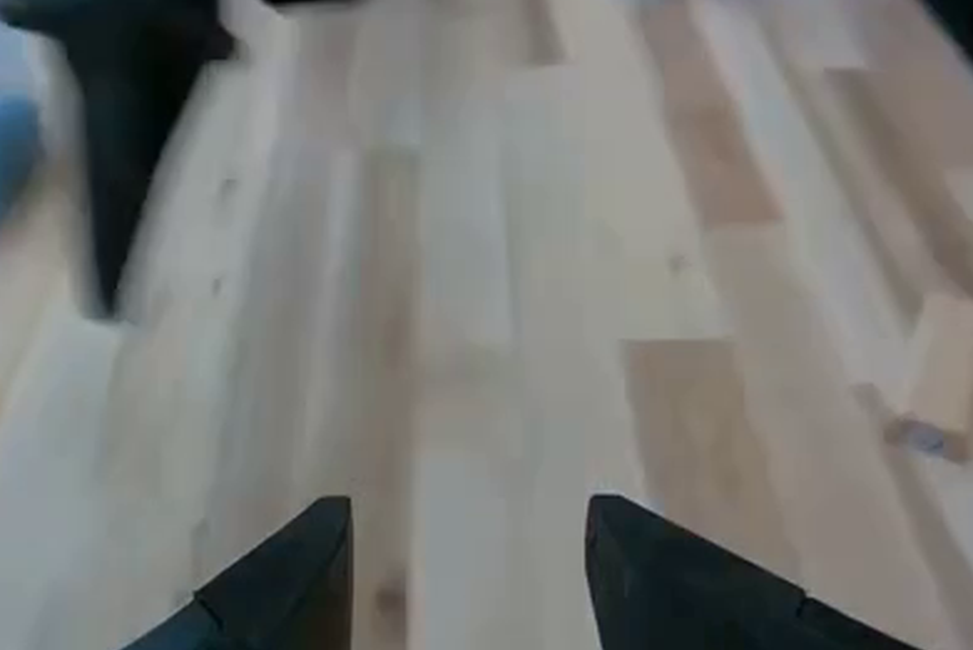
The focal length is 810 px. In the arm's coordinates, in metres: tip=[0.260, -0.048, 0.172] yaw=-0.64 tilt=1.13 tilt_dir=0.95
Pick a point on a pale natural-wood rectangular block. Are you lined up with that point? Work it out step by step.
Pale natural-wood rectangular block: at (959, 325)
Where the gripper would land if lowered vertically: below the picture
Error right in the picture ≈ 0.212 m
Error up in the picture ≈ 0.184 m
Picture right, in the arm's axes = (cos(yaw), sin(yaw)) = (cos(-0.64), sin(-0.64)) = (0.802, -0.597)
Picture up, in the arm's axes = (-sin(yaw), cos(yaw)) = (0.597, 0.802)
Move = error right * picture right + error up * picture up = 0.212 * (0.802, -0.597) + 0.184 * (0.597, 0.802) = (0.280, 0.021) m
Goal = tip + move = (0.260, -0.048) + (0.280, 0.021) = (0.540, -0.027) m
Distance to move = sqrt(0.280^2 + 0.021^2) = 0.281 m
Lined up (within 0.02 m)? 0.281 >= 0.02, so no
